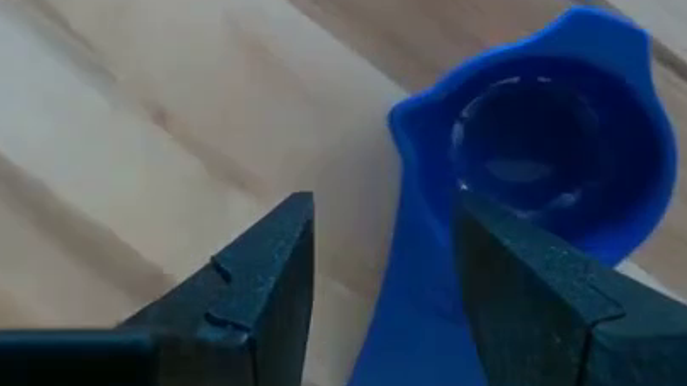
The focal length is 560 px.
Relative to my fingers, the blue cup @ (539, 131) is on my right.
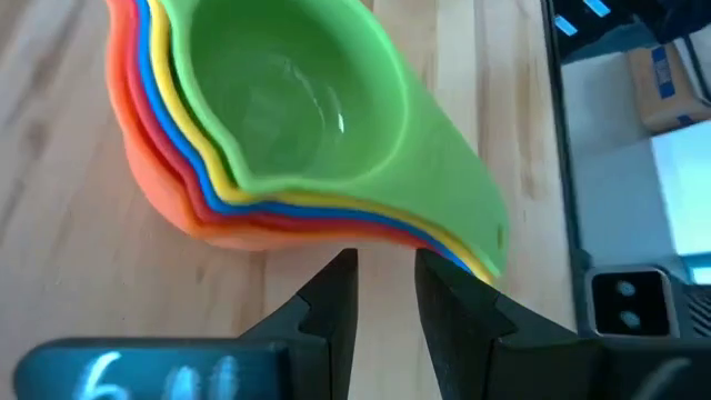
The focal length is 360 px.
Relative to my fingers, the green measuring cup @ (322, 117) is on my left.
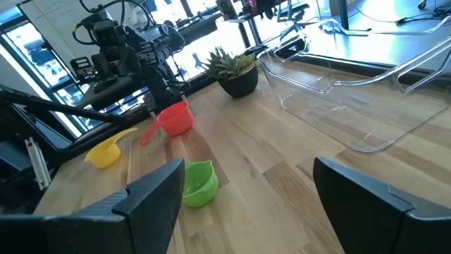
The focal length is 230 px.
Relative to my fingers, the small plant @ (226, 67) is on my left.
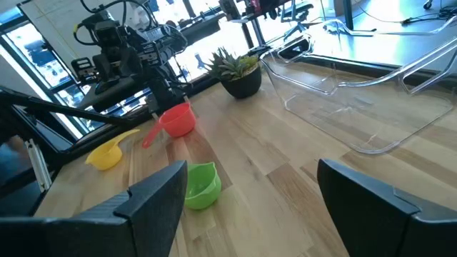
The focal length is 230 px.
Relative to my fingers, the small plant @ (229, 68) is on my left.
